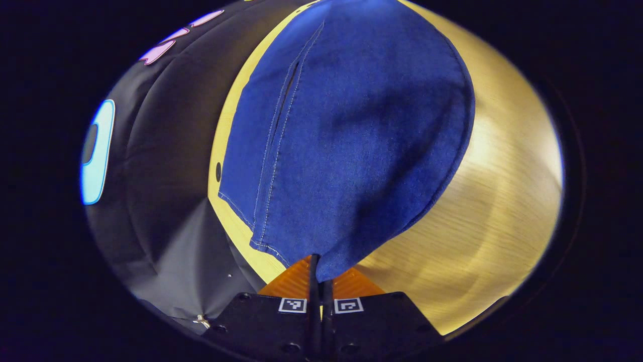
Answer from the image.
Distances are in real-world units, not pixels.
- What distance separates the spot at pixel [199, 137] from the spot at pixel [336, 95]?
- about 459 millimetres
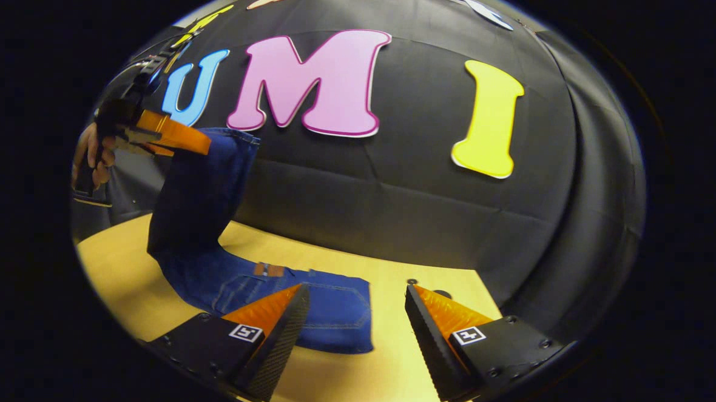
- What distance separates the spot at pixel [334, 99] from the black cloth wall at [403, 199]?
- about 281 millimetres
